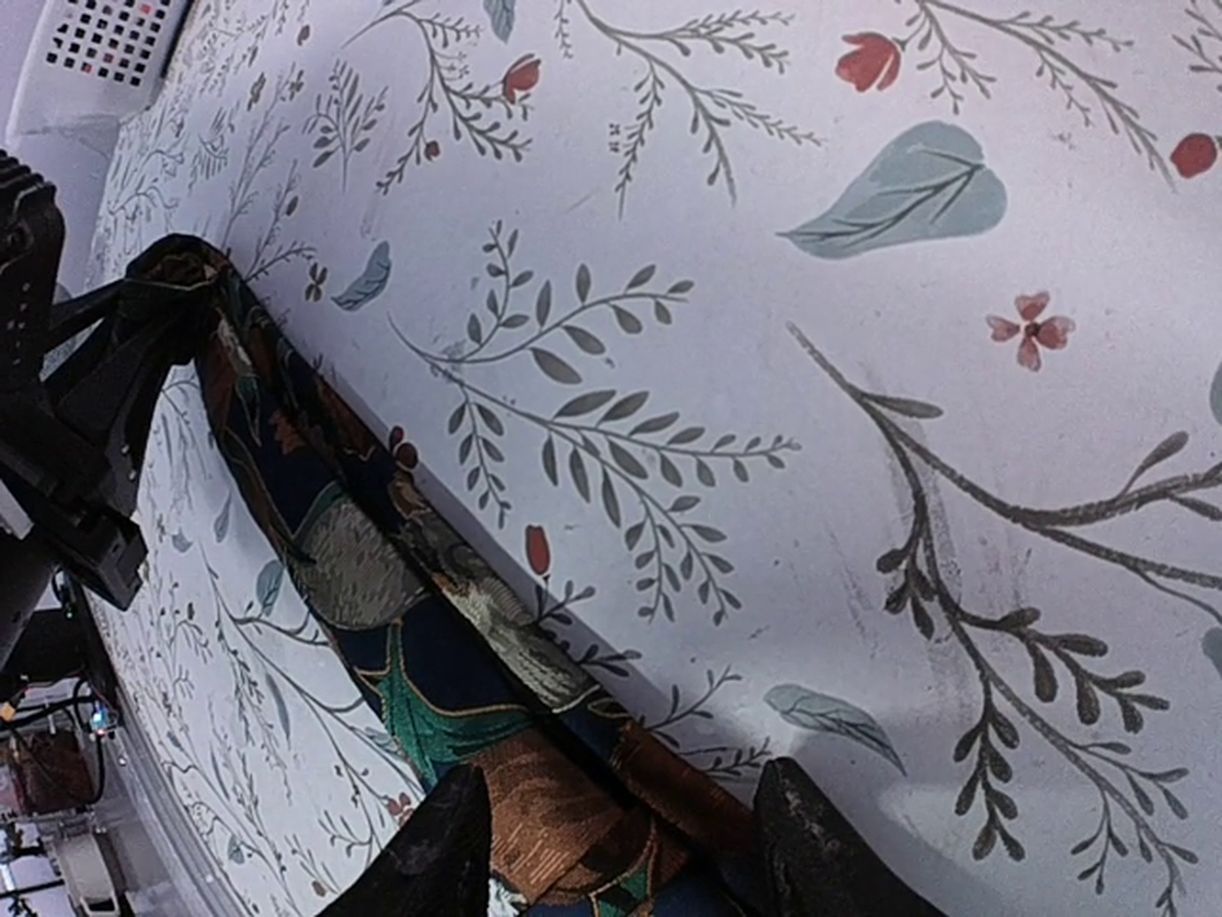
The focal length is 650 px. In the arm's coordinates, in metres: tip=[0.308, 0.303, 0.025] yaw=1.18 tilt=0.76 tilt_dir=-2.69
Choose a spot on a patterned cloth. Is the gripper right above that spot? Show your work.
Patterned cloth: pixel (608, 830)
Where the gripper would land: (660, 761)
Gap right in the picture ≈ -0.008 m
Gap up in the picture ≈ -0.013 m
Picture right, in the arm's axes = (cos(yaw), sin(yaw)) = (cos(1.18), sin(1.18)) = (0.381, 0.925)
Picture up, in the arm's axes = (-sin(yaw), cos(yaw)) = (-0.925, 0.381)
Move = gap right × picture right + gap up × picture up = -0.008 × (0.381, 0.925) + (-0.013) × (-0.925, 0.381) = (0.009, -0.012) m
Goal = tip + move = (0.308, 0.303) + (0.009, -0.012) = (0.317, 0.291) m
Length of the move = √(0.009² + (-0.012)²) = 0.015 m
Lined up (within 0.02 m)? 0.015 < 0.02, so yes
